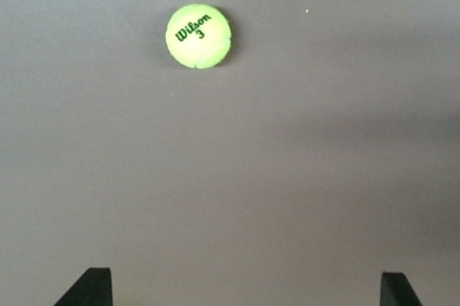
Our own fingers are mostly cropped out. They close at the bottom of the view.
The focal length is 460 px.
The ball @ column 197, row 37: how far in front of the fingers, along the direction the hand points? Use metres. Digits only.
Answer: 0.310
Would a move to the left bring the gripper in line with the ball @ column 197, row 37? Write 1 for yes and 0 for no.
Answer: 1
